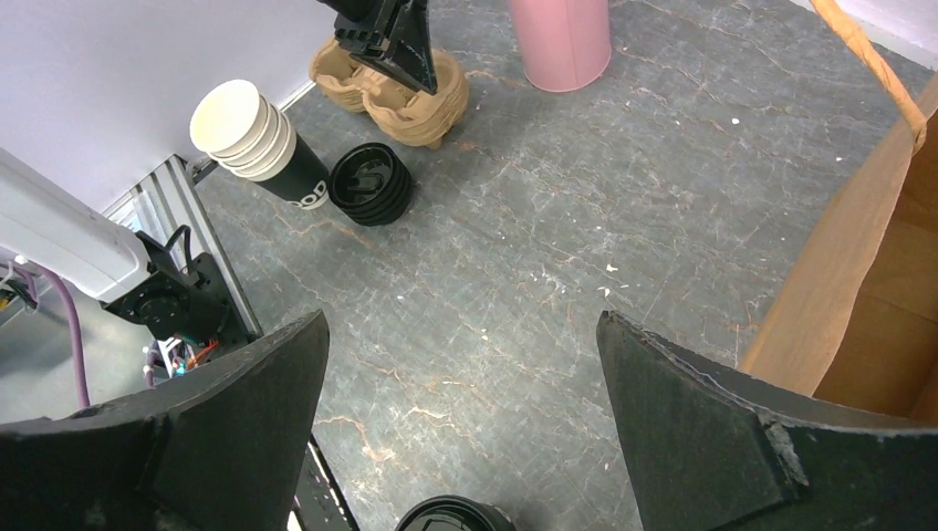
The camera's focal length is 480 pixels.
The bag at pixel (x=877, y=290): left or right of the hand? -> right
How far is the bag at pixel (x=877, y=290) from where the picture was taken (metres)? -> 0.400
